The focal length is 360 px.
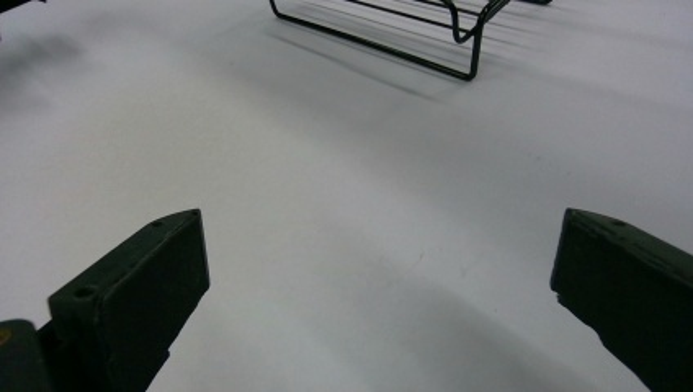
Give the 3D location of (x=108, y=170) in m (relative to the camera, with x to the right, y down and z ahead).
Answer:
(-0.152, -0.016, 0.226)

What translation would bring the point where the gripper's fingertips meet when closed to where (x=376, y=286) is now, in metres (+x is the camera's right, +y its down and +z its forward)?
(0.004, 0.032, 0.036)

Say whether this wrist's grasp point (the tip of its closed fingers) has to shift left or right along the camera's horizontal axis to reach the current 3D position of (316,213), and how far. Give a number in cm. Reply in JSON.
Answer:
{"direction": "left", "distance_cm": 2.4}

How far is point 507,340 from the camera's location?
128mm

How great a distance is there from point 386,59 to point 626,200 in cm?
16.5

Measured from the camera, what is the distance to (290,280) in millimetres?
157

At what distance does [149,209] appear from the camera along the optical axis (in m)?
0.198

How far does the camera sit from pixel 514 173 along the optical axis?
0.172 m

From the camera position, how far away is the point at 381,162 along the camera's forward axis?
0.625 feet

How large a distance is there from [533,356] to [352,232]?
0.086 metres

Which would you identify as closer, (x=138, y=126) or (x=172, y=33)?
(x=138, y=126)

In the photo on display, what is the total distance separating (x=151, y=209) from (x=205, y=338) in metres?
0.088

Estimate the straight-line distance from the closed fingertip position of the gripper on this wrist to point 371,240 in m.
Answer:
0.052

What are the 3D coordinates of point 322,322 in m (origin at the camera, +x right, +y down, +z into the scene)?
(-0.009, 0.051, 0.143)

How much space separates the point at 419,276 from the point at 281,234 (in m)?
0.068

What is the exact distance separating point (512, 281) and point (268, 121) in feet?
0.546

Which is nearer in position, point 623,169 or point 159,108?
point 623,169

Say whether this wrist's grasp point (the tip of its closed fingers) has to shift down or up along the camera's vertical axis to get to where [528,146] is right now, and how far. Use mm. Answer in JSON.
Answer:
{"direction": "up", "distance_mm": 32}

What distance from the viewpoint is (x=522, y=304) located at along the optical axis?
134 millimetres

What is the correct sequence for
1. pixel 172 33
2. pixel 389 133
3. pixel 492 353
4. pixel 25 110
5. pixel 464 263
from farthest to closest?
pixel 172 33, pixel 25 110, pixel 389 133, pixel 464 263, pixel 492 353

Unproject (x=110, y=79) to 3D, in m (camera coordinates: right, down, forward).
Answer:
(-0.201, -0.099, 0.301)

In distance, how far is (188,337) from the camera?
148mm

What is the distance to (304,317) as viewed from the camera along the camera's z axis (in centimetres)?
14.6

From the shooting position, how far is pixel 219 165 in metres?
0.211

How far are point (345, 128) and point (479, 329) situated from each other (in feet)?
0.429

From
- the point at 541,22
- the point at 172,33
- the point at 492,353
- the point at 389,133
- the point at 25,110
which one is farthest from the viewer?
the point at 172,33

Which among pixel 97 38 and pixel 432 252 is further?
pixel 97 38
